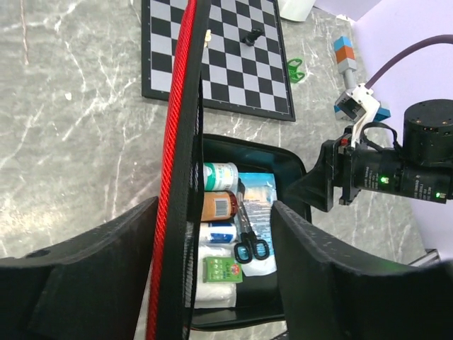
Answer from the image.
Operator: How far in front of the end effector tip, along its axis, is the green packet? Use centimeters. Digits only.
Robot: 6.6
